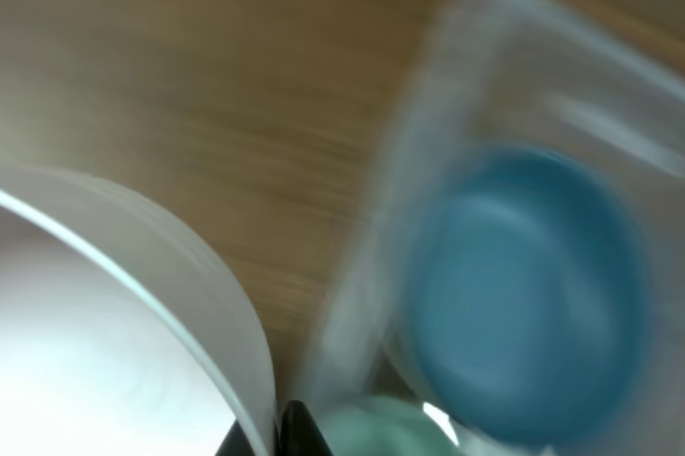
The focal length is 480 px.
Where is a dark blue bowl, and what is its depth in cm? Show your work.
Pixel: (528, 291)
Endpoints: (520, 444), (535, 148)
Apparent size = √((535 - 520)² + (444 - 148)²) = 296 px
Physical size ≈ 22.8 cm
Distance = focal length · physical size / apparent size = 480 · 22.8 / 296 = 37.0 cm
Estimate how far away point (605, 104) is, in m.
0.390
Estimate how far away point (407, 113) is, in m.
0.358
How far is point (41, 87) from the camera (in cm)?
31.2
